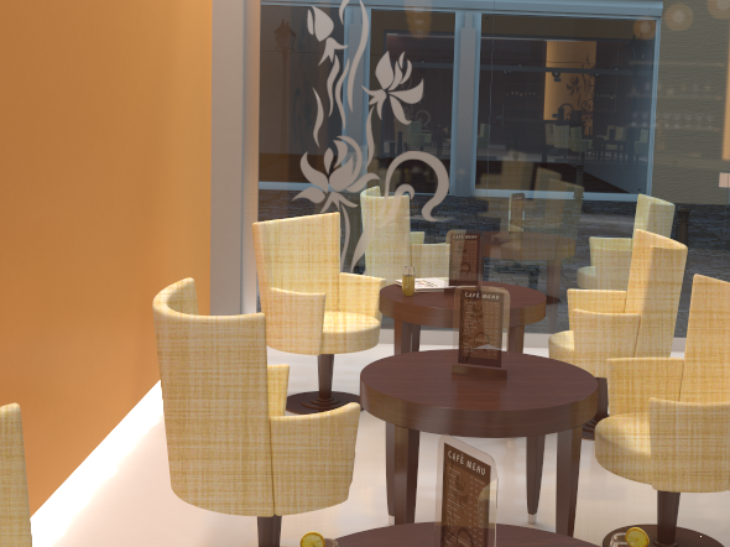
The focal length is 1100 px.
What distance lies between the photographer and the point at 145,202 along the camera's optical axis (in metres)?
5.67

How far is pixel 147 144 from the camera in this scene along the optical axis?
18.6ft

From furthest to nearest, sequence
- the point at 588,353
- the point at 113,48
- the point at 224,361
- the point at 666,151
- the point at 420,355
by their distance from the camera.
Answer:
the point at 666,151 > the point at 588,353 > the point at 113,48 > the point at 420,355 > the point at 224,361

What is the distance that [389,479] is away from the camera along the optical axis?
4.36 metres

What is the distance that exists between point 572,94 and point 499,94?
1.61 ft

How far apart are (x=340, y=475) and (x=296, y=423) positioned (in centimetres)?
27

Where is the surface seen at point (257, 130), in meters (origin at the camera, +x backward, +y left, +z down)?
(-7.38, 0.71, -0.95)

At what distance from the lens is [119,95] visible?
5.12 m

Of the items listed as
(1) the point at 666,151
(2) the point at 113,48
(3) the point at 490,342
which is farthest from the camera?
(1) the point at 666,151

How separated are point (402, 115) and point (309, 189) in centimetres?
80

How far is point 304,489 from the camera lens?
356 centimetres

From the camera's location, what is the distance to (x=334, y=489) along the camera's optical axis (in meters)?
3.62

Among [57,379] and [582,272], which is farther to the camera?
[582,272]

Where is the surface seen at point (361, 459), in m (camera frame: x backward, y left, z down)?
(-5.17, 0.01, 0.87)

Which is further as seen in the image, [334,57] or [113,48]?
[334,57]

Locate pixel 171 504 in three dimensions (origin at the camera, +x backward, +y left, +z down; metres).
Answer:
(-4.61, 0.79, 0.94)

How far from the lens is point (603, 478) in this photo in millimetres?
4943

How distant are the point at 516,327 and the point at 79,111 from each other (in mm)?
2258

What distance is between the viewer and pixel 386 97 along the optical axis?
7306 millimetres

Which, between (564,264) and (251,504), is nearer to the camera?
(251,504)

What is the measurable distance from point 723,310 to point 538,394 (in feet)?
3.19

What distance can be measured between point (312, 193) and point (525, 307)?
2.46 meters

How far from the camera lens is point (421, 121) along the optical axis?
7.32m
